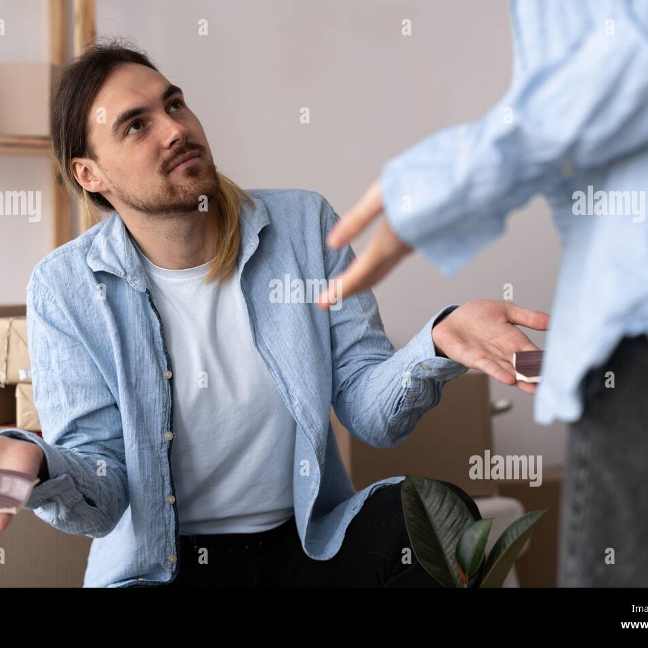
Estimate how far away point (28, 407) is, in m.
1.74
